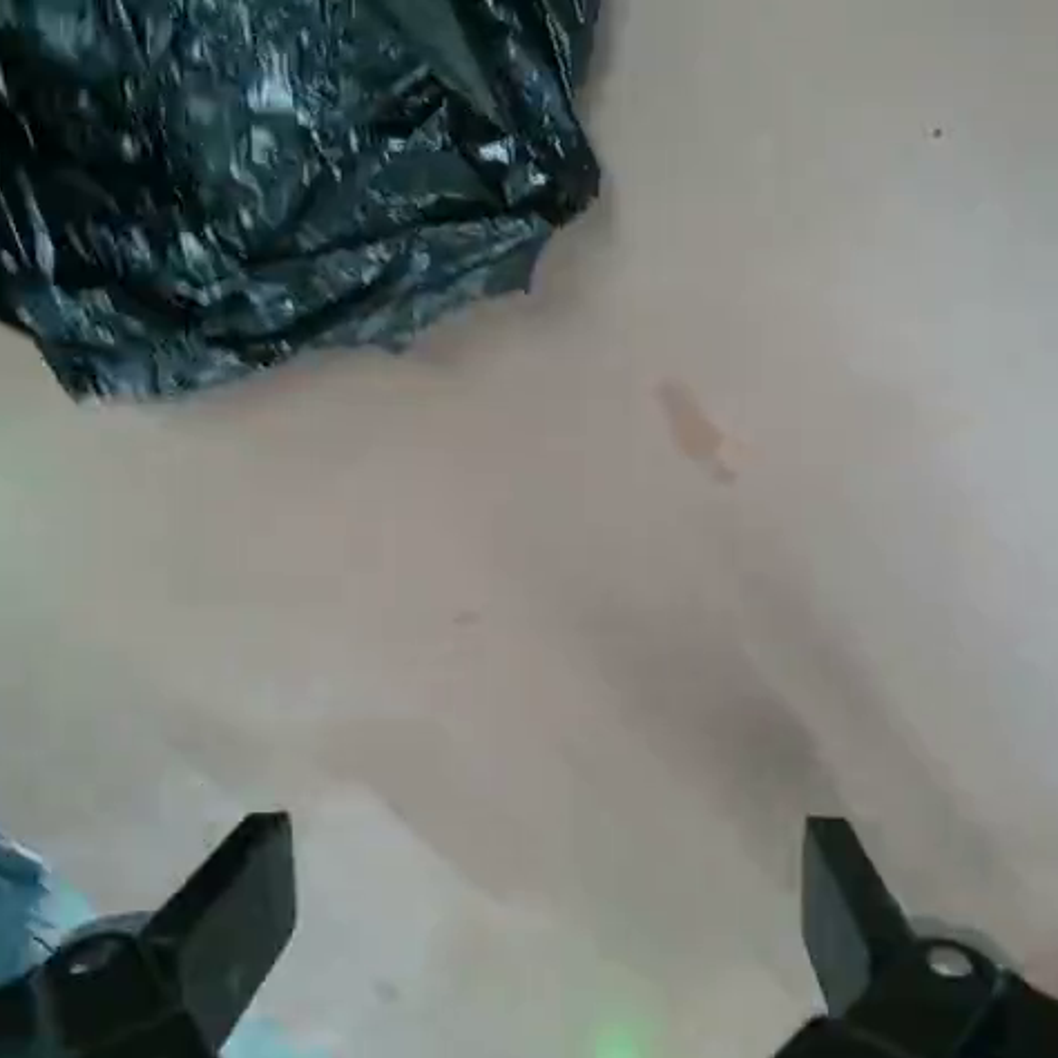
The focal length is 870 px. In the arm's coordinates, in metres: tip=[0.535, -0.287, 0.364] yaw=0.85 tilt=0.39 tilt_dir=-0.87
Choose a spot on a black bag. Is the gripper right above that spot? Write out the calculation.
Black bag: at (190, 190)
Spot straight below the gripper: (635, 309)
Offset right in the picture ~ -0.235 m
Offset up in the picture ~ 0.063 m
Picture right, in the arm's axes = (cos(yaw), sin(yaw)) = (cos(0.85), sin(0.85)) = (0.660, 0.751)
Picture up, in the arm's axes = (-sin(yaw), cos(yaw)) = (-0.751, 0.660)
Move = offset right * picture right + offset up * picture up = -0.235 * (0.660, 0.751) + 0.063 * (-0.751, 0.660) = (-0.202, -0.135) m
Target = tip + move = (0.535, -0.287) + (-0.202, -0.135) = (0.333, -0.422) m
Distance to move = sqrt((-0.202)**2 + (-0.135)**2) = 0.243 m
Lined up (within 0.02 m)? 0.243 >= 0.02, so no
